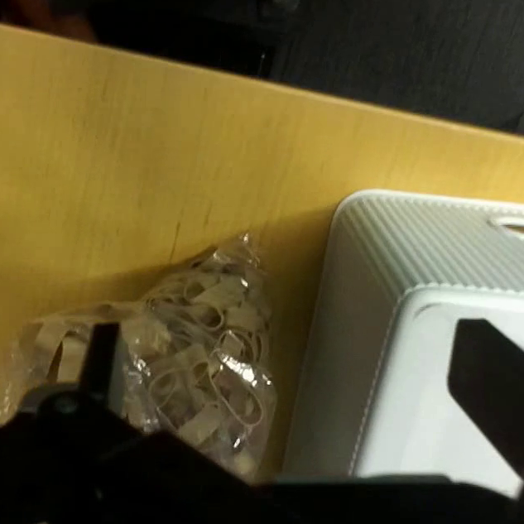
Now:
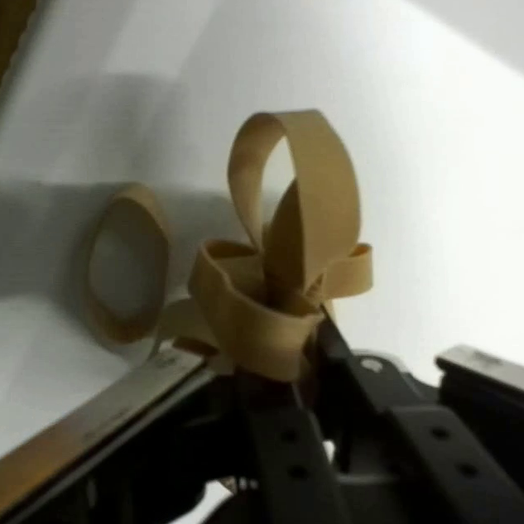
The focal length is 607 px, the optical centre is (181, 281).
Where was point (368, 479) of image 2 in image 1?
on the gripper
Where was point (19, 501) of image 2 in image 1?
on the gripper
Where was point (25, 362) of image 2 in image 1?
out of view
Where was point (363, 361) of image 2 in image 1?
on the gripper
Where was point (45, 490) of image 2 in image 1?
on the gripper
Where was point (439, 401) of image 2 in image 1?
on the gripper
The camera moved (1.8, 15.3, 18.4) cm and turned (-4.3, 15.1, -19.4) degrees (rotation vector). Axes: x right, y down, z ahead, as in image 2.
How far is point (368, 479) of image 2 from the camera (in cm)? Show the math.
In image 1: it moves with the camera, so can't triangulate
Depth ≈ 10.2 cm
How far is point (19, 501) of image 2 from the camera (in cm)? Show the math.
In image 1: it moves with the camera, so can't triangulate
Depth ≈ 8.8 cm
